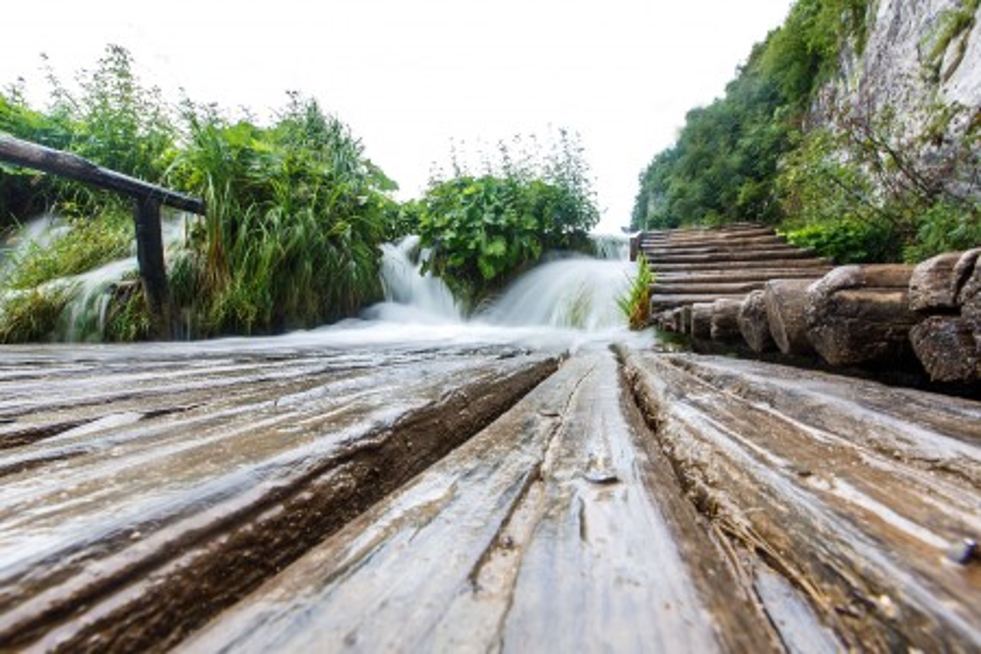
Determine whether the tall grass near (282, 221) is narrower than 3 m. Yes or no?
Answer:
yes
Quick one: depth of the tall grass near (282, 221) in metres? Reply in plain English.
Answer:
3.35 m.
